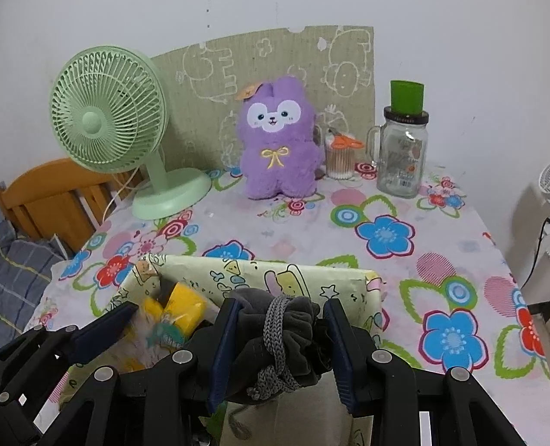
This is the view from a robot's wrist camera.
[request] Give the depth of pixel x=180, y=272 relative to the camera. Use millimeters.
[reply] 206
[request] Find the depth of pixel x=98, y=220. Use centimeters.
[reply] 69.4
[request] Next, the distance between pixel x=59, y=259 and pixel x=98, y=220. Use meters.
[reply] 0.261
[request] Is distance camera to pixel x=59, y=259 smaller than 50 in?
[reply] yes
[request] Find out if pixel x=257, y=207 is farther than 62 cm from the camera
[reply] no
